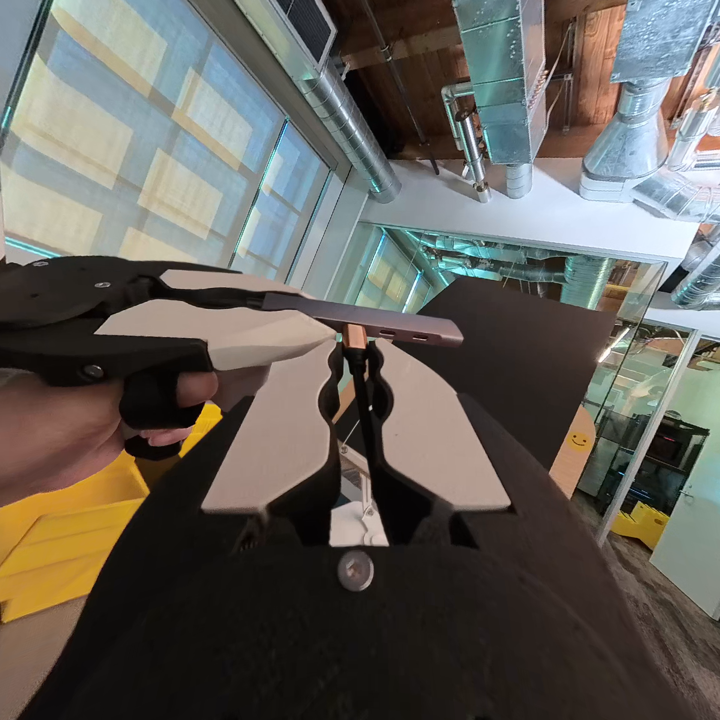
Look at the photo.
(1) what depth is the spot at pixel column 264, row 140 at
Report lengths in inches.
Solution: 113.5 in
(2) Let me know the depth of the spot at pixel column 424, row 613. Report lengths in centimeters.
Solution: 4.5 cm
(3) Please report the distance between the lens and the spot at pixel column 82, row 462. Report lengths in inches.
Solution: 6.1 in
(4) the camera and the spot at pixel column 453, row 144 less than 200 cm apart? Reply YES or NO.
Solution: NO
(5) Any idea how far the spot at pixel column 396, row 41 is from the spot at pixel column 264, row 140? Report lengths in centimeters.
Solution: 138.7 cm
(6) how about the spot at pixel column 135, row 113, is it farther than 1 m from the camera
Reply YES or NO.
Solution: YES
